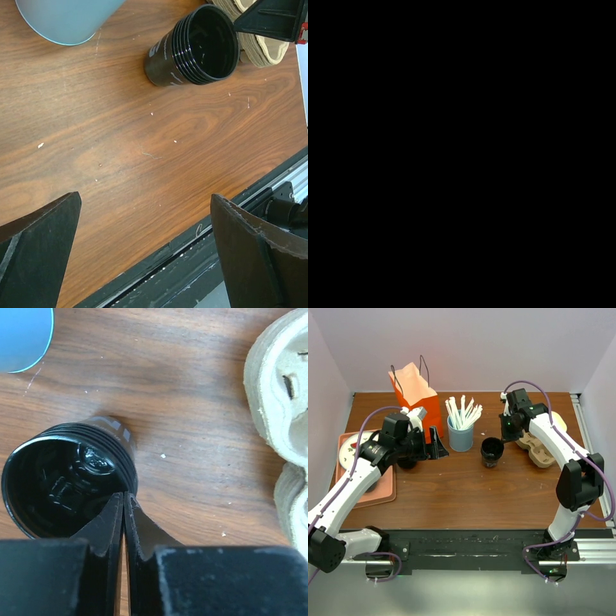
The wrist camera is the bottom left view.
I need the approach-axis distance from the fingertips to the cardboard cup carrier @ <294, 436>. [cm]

About 5.5 centimetres along the axis.

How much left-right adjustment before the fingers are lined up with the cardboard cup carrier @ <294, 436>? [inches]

5.0 inches right, roughly.

